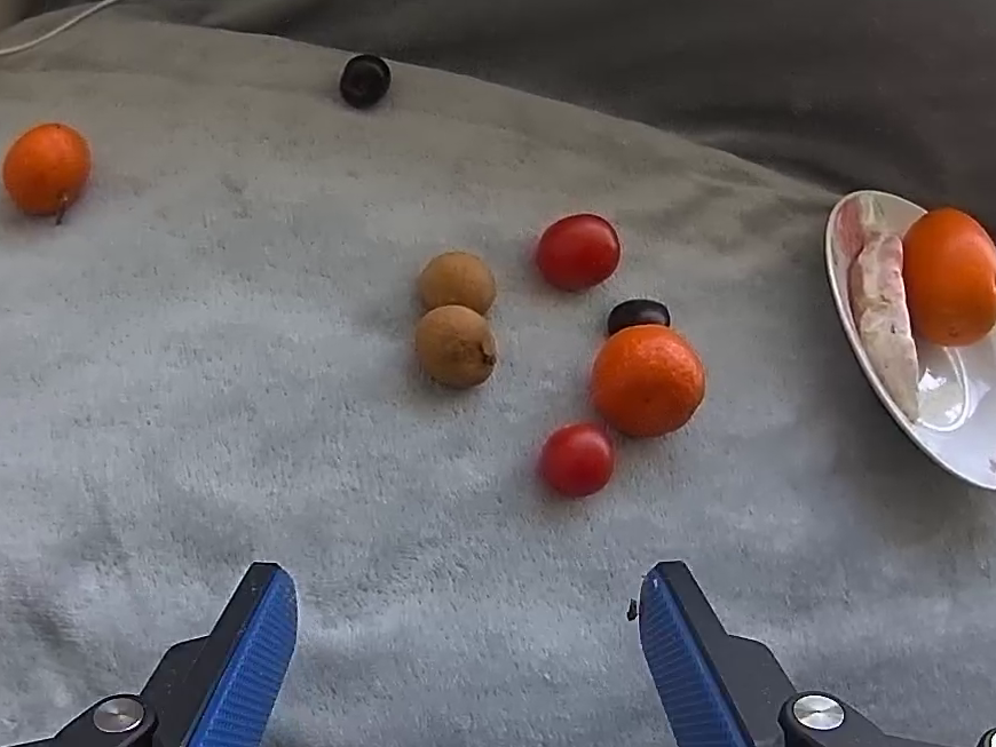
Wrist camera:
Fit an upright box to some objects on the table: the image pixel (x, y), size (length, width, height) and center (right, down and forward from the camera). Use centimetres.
red cherry tomato: [577, 460], [2.3, 2.2, 1.6], [2.6, 3.1, 24.1] cm
brown longan fruit: [456, 347], [2.4, 2.4, 1.8], [-1.5, -0.8, 24.8] cm
brown longan fruit: [463, 278], [2.7, 1.9, 1.6], [-1.6, -3.3, 26.2] cm
red cherry tomato: [576, 253], [3.0, 2.2, 2.5], [3.0, -4.7, 28.0] cm

